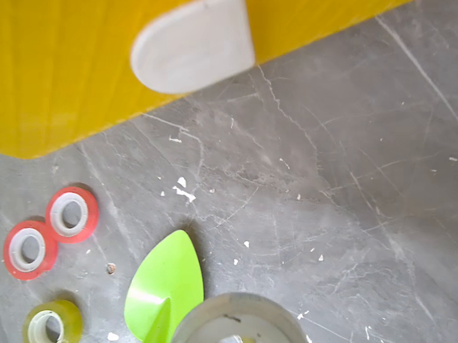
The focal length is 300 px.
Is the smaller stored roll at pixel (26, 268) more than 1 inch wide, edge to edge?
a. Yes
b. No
a

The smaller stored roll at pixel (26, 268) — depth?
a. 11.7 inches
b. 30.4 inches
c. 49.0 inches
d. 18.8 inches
a

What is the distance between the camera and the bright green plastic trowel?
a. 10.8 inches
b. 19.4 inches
a

